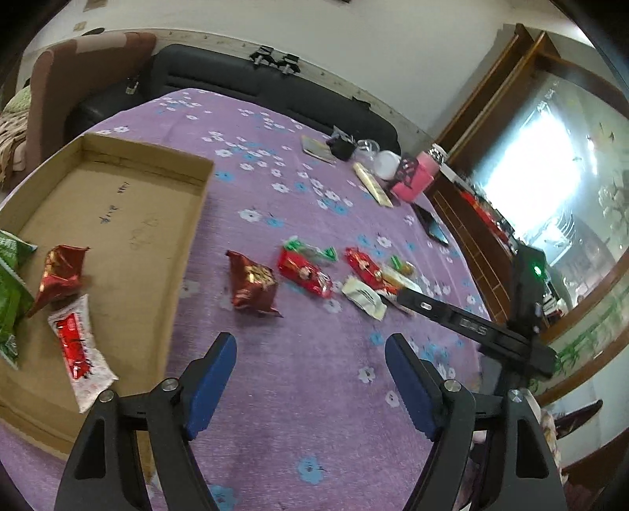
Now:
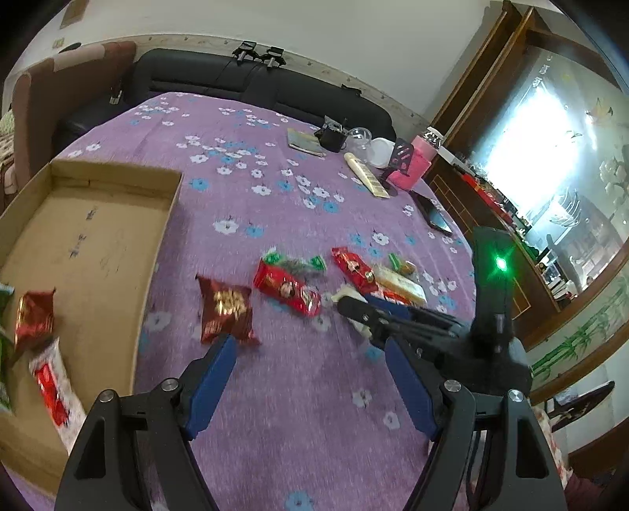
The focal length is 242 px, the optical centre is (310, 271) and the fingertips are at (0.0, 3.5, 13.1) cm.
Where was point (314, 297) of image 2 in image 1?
[327, 282]
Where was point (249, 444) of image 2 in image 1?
[268, 407]
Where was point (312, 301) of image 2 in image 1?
[326, 285]
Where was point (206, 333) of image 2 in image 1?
[237, 298]
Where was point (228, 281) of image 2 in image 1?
[253, 260]
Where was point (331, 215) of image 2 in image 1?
[342, 217]
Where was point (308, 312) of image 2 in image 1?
[322, 294]
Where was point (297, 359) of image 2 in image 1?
[312, 334]
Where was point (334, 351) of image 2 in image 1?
[343, 331]
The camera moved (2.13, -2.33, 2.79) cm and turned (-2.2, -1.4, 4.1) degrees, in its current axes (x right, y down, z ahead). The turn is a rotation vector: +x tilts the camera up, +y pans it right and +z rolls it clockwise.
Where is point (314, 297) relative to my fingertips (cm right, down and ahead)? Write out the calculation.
In image 1: (327, 282)
Lens distortion: small
Corrected for the turn = (327, 282) rotated by (2.2, 1.4, -4.1) degrees = (333, 271)
Disparity in y = 271 − 297 = -26 px
Pixels from centre = 271 − 271 = 0 px
Depth = (focal length × move down − pixels from centre × move ahead) ÷ disparity = (242 × (-2.33) − 0 × 2.79) ÷ (-26) = (-563.86 − 0) ÷ (-26) = -563.86 ÷ (-26) = 21.7 cm
Right of the camera = (x − centre x) × depth ÷ focal length = (314 − 310) × 21.7 ÷ 242 = 0.4 cm
Down from the camera = (y − centre y) × depth ÷ focal length = (297 − 271) × 21.7 ÷ 242 = 2.3 cm
From the fingertips = (right, down, depth) − fingertips = (0.4, 2.3, 21.7) − (0.0, 3.5, 13.1) = (0.4, -1.2, 8.6) cm
Between the fingers? no
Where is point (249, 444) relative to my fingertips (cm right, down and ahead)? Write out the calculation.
In image 1: (268, 407)
Lens distortion: too large to triangulate
Depth ≈ 13.0 cm
Right of the camera ≈ -4.2 cm
Down from the camera ≈ 11.8 cm
From the fingertips = (right, down, depth) − fingertips = (-4.2, 11.8, 13.0) − (0.0, 3.5, 13.1) = (-4.2, 8.3, -0.1) cm
Between the fingers? no
